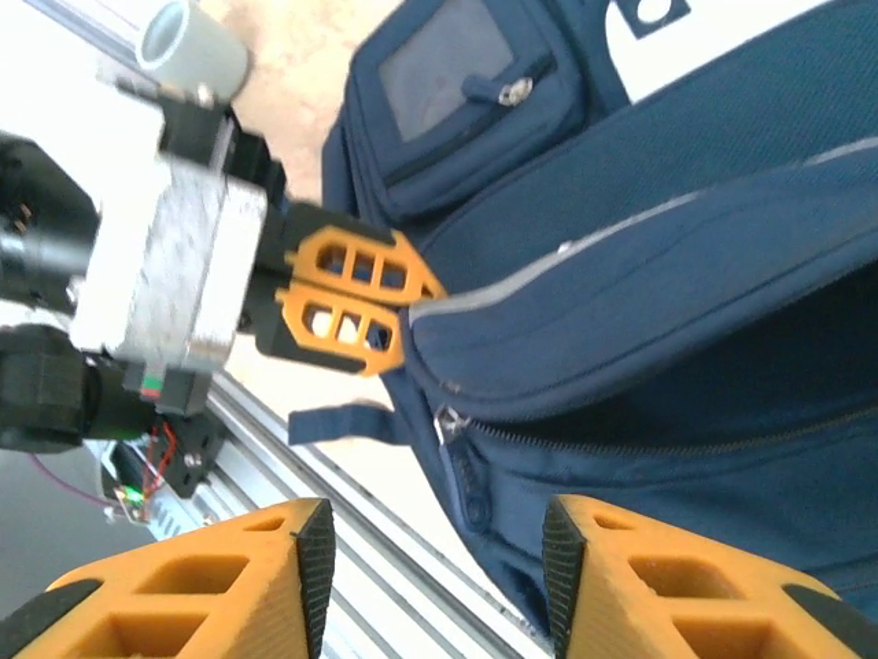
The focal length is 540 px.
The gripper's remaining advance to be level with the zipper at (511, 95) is 0.223 m.
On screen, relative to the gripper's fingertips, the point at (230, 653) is lower.
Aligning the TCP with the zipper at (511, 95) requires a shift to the right.
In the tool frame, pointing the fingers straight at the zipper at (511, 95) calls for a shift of 0.033 m right and 0.060 m up.
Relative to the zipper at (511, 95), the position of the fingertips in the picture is lower.
